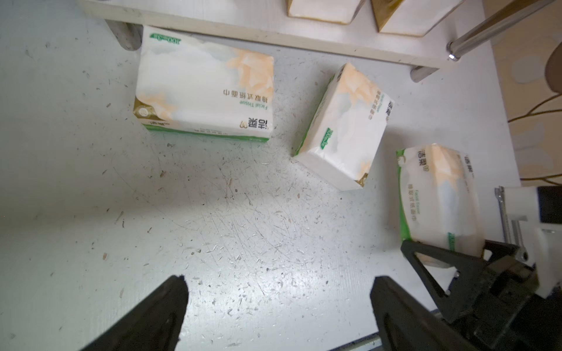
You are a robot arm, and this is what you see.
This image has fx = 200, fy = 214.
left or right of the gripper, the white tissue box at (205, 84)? left
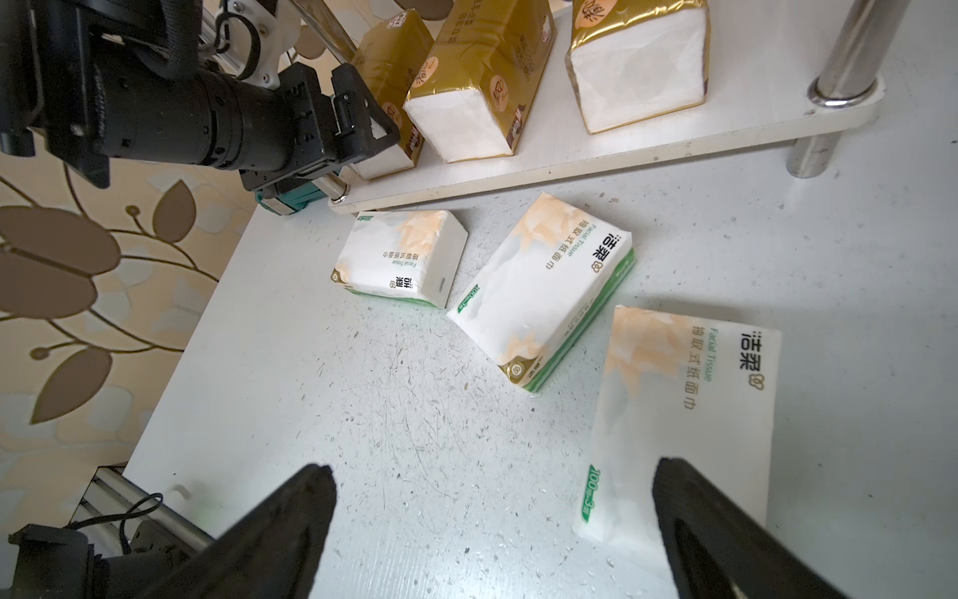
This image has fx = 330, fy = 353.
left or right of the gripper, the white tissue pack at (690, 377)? right
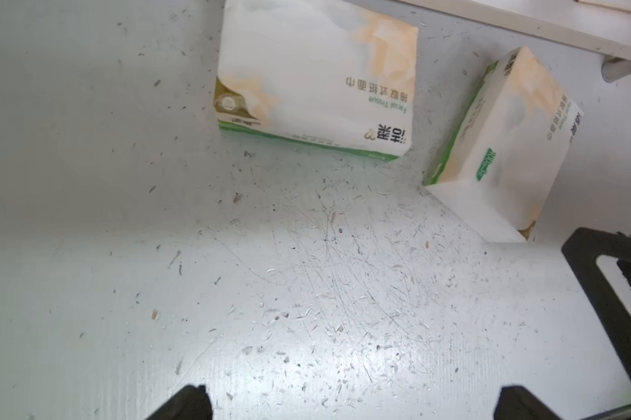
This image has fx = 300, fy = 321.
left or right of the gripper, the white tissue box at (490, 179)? right
